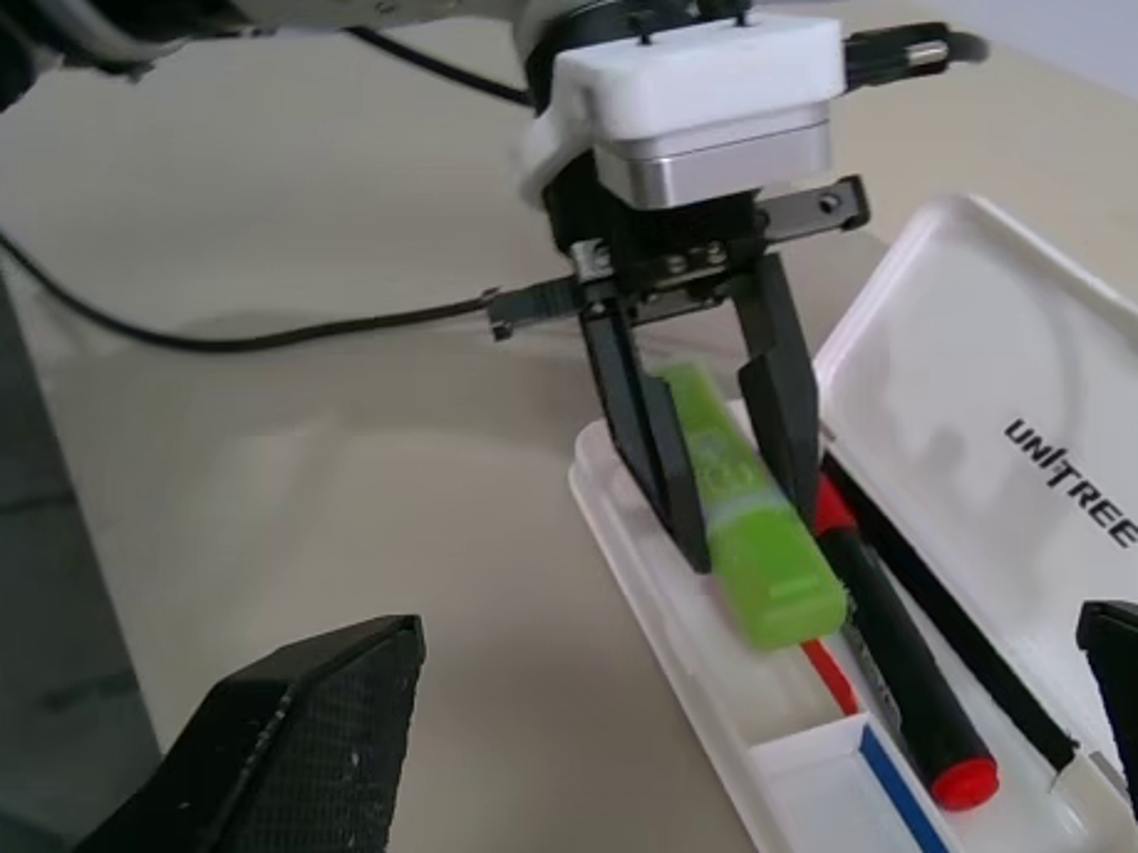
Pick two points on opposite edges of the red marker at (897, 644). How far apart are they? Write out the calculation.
True size ≈ 1.7 cm
Endpoints: (863, 664), (919, 632)
Apparent size = √((919 − 863)² + (664 − 632)²) = 64 px
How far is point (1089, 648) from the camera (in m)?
0.102
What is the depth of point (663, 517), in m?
0.256
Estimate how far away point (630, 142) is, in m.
0.173
